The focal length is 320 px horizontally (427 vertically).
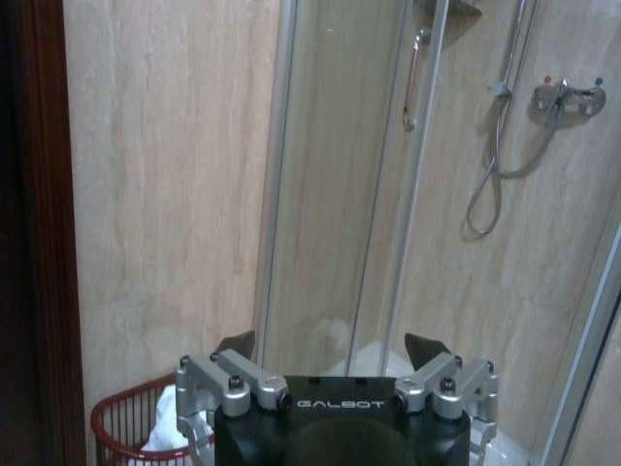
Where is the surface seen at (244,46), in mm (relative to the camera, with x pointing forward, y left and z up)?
(884, 200, 398)

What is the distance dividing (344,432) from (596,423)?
1.521m

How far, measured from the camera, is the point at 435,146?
4.876 ft

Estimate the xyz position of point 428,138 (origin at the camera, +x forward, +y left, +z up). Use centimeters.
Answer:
(145.3, -51.7, 33.6)

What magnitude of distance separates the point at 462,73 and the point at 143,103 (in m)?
1.287

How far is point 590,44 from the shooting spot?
1.119 m

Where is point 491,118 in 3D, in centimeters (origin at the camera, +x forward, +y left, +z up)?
(133.5, -74.2, 37.0)

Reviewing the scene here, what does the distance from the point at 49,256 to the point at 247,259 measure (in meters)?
0.507

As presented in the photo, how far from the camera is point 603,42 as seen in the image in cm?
109.8

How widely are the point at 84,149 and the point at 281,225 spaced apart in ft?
1.748

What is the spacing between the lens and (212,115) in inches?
34.28

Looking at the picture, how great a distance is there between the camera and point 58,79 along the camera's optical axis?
0.629m

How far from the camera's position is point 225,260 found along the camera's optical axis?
99.7 centimetres

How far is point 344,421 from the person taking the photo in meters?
0.131

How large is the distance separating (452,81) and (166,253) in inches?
51.51

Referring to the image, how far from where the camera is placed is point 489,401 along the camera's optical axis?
0.167 meters

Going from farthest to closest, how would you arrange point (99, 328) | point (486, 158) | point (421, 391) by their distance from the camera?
point (486, 158) → point (99, 328) → point (421, 391)

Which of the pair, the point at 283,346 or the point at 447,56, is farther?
the point at 447,56

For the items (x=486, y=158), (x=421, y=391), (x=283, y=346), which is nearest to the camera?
(x=421, y=391)

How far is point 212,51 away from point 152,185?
30.5cm

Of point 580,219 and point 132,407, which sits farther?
point 580,219

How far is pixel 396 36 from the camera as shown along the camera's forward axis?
0.715 meters

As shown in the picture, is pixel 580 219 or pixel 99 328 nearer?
pixel 99 328
